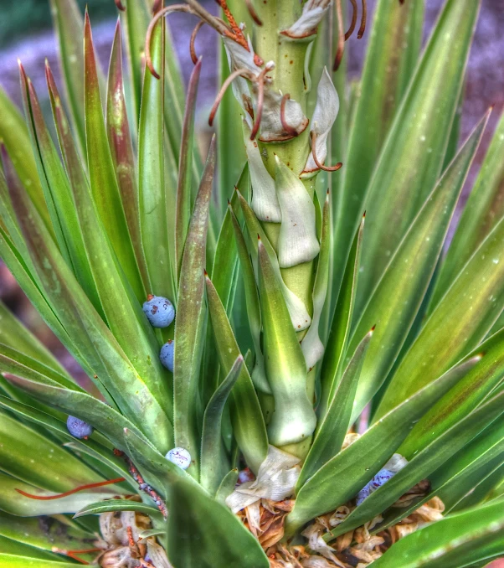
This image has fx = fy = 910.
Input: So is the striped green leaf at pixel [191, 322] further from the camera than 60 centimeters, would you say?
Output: nope
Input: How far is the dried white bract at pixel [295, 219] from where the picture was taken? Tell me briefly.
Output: The camera is 24.7 centimeters from the dried white bract at pixel [295, 219].
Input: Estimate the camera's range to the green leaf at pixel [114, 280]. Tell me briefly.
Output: Somewhere near 26.3 centimeters.
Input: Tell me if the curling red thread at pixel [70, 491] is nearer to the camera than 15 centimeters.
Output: nope
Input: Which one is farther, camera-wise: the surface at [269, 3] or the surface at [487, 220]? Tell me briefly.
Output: The surface at [487, 220] is the more distant one.
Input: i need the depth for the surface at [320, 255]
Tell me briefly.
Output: Looks like 25.8 centimeters.
